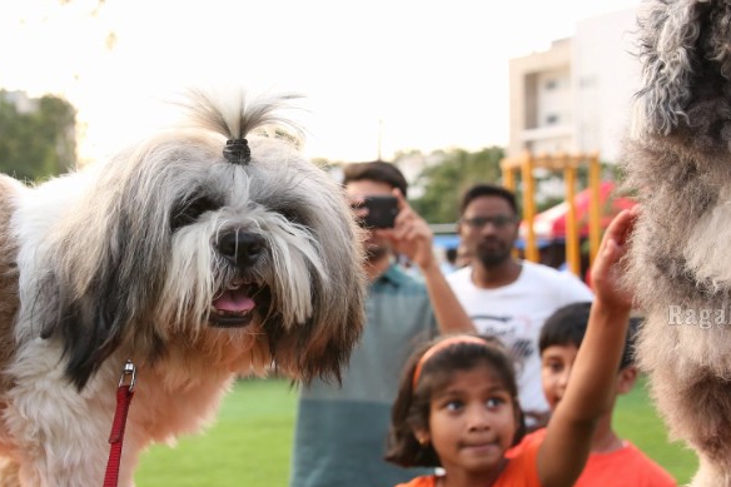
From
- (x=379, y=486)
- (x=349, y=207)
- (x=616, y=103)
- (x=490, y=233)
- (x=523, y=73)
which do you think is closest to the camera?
(x=349, y=207)

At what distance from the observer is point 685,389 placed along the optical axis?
7.29ft

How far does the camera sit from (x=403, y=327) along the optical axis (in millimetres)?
4478

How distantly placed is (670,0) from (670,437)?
1064mm

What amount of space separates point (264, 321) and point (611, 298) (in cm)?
109

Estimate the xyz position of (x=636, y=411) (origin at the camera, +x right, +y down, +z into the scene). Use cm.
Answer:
(364, 230, 1345)

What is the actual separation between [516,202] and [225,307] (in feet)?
13.3

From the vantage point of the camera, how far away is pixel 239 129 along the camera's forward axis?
209 cm

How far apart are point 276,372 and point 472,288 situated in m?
3.42

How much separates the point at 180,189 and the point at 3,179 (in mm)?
597

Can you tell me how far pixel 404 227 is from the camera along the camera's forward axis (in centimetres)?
389

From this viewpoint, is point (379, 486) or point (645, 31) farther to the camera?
point (379, 486)

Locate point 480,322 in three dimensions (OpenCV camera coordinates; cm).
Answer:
(61, 43, 528)

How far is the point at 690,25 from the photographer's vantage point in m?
1.98

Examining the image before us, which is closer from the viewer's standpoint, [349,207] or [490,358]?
[349,207]

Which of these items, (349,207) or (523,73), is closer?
(349,207)

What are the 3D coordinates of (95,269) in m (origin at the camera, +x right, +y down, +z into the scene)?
(-0.55, 0.05, 1.90)

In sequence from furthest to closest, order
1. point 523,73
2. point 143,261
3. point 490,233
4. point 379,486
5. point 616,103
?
point 523,73
point 490,233
point 379,486
point 616,103
point 143,261

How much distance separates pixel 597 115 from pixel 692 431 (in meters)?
1.60

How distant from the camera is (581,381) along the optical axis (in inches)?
111

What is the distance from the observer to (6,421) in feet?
6.56

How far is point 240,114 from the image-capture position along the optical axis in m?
2.08

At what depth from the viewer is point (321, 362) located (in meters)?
2.12
